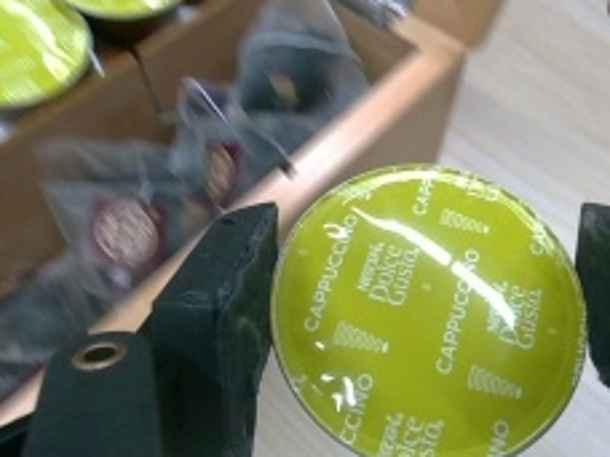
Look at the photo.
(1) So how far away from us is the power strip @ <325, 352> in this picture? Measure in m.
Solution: no power strip visible
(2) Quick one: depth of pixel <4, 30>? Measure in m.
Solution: 0.208 metres
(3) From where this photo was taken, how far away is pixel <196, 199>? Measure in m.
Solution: 0.184 metres
